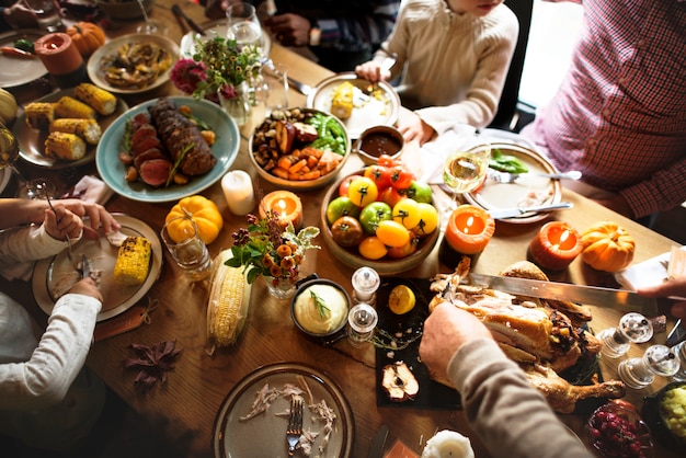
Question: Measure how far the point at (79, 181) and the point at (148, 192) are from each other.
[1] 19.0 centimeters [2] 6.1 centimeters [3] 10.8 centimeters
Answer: [1]

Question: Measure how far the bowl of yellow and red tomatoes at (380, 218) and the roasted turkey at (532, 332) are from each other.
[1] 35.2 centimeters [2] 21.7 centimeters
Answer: [1]

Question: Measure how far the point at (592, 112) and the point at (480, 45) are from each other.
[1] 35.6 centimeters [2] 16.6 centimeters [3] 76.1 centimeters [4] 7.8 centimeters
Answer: [1]

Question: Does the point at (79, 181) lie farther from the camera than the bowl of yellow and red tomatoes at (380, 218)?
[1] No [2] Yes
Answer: [2]

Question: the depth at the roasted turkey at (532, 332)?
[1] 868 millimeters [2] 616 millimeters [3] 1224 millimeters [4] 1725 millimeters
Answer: [1]

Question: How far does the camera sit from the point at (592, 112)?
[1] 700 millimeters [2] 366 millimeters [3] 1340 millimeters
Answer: [3]

